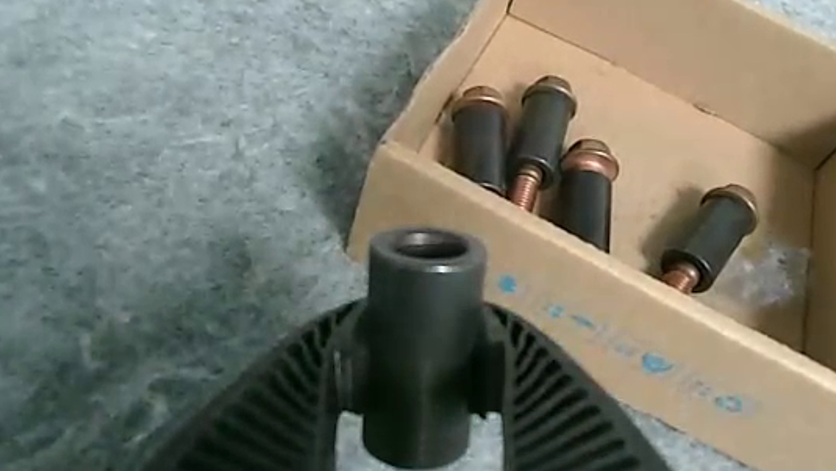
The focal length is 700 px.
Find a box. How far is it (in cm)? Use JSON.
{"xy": [630, 349], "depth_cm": 18.6}
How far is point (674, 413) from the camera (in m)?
0.199
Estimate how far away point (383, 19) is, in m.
0.280
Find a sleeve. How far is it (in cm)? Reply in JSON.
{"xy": [419, 277], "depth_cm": 10.5}
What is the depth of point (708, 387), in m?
0.185
